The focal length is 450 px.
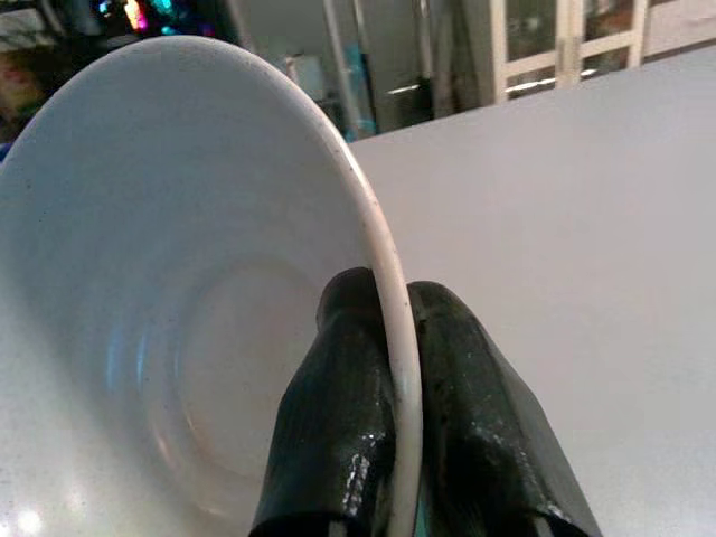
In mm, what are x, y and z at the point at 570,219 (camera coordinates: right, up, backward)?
(192, 37, -404)

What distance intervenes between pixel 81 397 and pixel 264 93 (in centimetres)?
11.3

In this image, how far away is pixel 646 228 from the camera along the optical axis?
36.6 centimetres

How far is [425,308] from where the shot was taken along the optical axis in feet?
0.241

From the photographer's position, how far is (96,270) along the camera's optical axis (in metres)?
0.137

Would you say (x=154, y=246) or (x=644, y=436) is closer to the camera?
(x=154, y=246)

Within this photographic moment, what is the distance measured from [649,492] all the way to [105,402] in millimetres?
219

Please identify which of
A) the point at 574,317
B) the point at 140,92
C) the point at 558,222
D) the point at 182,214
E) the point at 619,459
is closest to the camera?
the point at 140,92

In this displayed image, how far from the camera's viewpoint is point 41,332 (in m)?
0.133

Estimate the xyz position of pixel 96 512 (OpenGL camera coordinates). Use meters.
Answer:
(-0.075, -0.074, -0.131)

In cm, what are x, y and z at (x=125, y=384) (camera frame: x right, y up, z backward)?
(-7.2, -3.9, -14.1)

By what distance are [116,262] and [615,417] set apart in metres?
0.239

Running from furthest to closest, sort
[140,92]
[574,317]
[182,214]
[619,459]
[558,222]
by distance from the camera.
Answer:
[558,222] > [574,317] > [619,459] > [182,214] > [140,92]

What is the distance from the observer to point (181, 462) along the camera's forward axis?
0.139 m

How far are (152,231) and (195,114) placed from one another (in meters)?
0.045

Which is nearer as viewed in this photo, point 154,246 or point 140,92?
point 140,92

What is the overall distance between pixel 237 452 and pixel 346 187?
0.098 m

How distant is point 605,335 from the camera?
0.918 feet

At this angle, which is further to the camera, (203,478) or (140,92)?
(203,478)

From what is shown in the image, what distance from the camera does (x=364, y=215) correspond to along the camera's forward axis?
70 millimetres

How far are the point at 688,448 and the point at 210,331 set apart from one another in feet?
0.719

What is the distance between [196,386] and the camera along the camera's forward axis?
14.0 centimetres

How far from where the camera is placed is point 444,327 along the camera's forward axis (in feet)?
0.225
